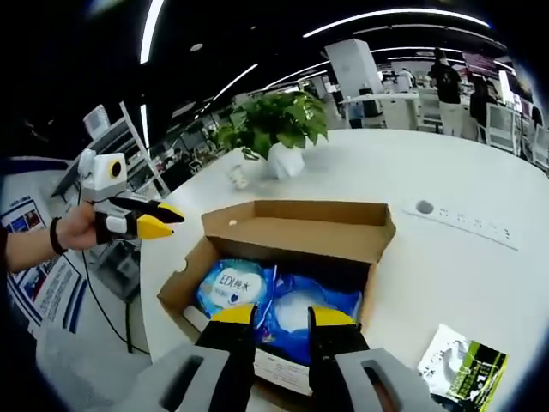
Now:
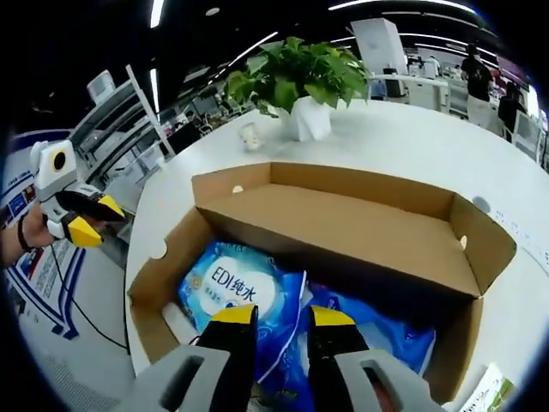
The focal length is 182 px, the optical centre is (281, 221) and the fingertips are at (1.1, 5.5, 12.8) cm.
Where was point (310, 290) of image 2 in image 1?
[281, 277]
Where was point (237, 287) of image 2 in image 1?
[237, 284]
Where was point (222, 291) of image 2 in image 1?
[227, 289]
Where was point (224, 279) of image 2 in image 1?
[228, 281]
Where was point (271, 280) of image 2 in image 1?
[259, 277]
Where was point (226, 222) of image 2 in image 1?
[227, 245]
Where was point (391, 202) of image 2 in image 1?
[342, 219]
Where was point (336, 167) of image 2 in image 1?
[302, 200]
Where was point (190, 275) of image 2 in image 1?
[204, 284]
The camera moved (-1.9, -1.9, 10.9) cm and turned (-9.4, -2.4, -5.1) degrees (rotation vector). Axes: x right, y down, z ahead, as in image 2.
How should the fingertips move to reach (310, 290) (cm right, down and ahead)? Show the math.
In image 1: (281, 277)
Lens distortion: small
With the camera's turn undone = (281, 277) rotated by (9.4, 2.4, 5.1) degrees = (285, 246)
Parallax in y = 246 - 290 = -44 px
Pixels from centre = 246 - 221 = 25 px
Depth = (focal length * move down - pixels from centre * move ahead) / parallax = (182 * (-1.9) - 25 * 10.9) / (-44) = (-345.8 - 272.5) / (-44) = -618.3 / (-44) = 14.1 cm
Right of the camera: about 2.4 cm
Down from the camera: about 5.7 cm
Offset = (right, down, depth) - fingertips = (2.4, 5.7, 14.1) - (1.1, 5.5, 12.8) = (1.3, 0.2, 1.3) cm
Would closing now pinch that exact spot? maybe
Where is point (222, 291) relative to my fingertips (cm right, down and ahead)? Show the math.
In image 1: (227, 289)
Lens distortion: small
With the camera's turn undone = (227, 289) rotated by (9.4, 2.4, 5.1) degrees = (233, 252)
Parallax in y = 252 - 291 = -39 px
Pixels from centre = 252 - 221 = 31 px
Depth = (focal length * move down - pixels from centre * move ahead) / parallax = (182 * (-1.9) - 31 * 10.9) / (-39) = (-345.8 - 337.9) / (-39) = -683.7 / (-39) = 17.5 cm
Right of the camera: about -6.2 cm
Down from the camera: about 7.4 cm
Offset = (right, down, depth) - fingertips = (-6.2, 7.4, 17.5) - (1.1, 5.5, 12.8) = (-7.3, 1.9, 4.7) cm
Would closing now pinch that exact spot? no
